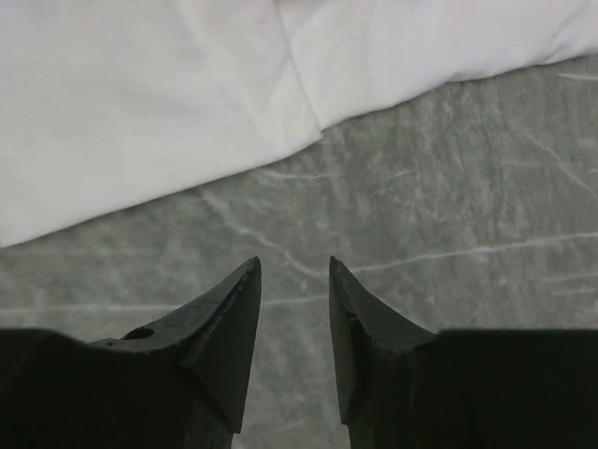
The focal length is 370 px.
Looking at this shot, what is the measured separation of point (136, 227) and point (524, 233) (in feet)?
1.073

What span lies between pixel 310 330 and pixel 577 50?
31.2 centimetres

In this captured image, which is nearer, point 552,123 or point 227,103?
point 227,103

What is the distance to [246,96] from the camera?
234 millimetres

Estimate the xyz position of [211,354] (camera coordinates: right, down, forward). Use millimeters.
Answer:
(-19, 27, 75)

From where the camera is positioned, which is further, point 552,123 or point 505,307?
point 505,307

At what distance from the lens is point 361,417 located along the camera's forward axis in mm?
68

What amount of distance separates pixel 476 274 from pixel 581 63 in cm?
19.8

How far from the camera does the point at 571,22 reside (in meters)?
0.283

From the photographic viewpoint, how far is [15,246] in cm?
22.3

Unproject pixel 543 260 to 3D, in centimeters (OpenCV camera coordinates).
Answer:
(22.9, 3.7, 35.2)

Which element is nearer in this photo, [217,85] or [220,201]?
[217,85]

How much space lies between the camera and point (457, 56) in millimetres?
266

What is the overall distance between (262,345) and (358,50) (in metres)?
0.228

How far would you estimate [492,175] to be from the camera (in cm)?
30.9

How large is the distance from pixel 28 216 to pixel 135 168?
0.218 ft

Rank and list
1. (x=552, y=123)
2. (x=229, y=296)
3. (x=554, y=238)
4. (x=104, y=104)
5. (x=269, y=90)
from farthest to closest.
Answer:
(x=554, y=238) > (x=552, y=123) > (x=269, y=90) > (x=104, y=104) > (x=229, y=296)

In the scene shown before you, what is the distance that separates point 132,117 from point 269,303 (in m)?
0.160

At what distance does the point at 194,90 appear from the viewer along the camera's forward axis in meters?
0.222

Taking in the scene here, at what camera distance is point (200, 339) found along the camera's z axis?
0.238 ft

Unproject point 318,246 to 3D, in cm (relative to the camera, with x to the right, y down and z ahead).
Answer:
(0.9, 1.8, 28.1)

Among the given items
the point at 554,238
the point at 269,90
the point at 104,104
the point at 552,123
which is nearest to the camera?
the point at 104,104

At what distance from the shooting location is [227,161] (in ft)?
0.779
